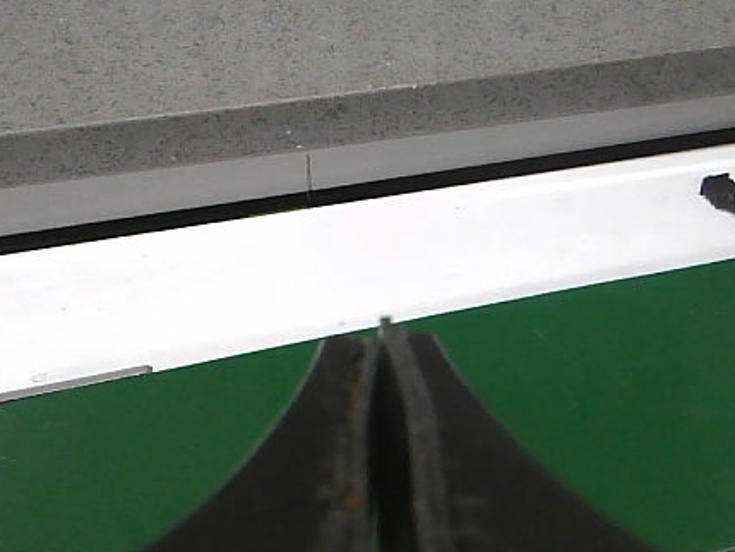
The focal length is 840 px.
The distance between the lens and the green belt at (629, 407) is 16 inches.
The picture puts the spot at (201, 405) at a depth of 16 inches.
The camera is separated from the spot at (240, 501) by 3 inches.
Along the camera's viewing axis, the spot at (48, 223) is 23 inches out.
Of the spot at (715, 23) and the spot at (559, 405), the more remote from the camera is the spot at (715, 23).
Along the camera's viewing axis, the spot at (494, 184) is 25 inches out.
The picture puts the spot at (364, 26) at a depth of 24 inches.
